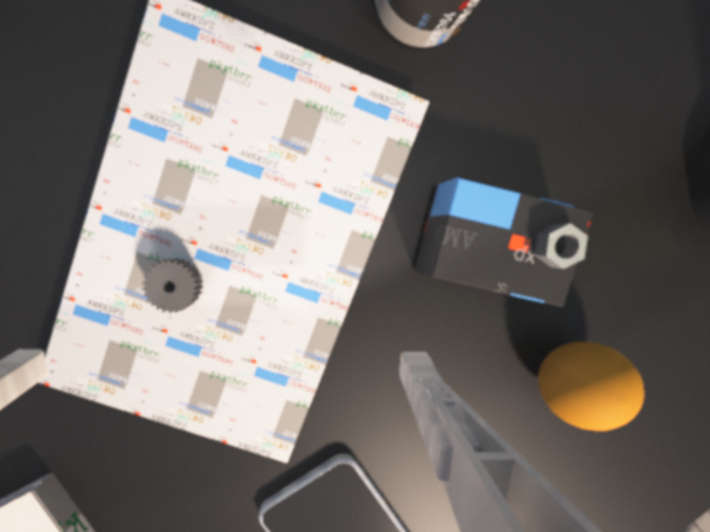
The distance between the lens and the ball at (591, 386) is 20.6cm.
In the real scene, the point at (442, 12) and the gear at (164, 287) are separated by 18.9cm, point to point.
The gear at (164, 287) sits 19.2cm from the camera.
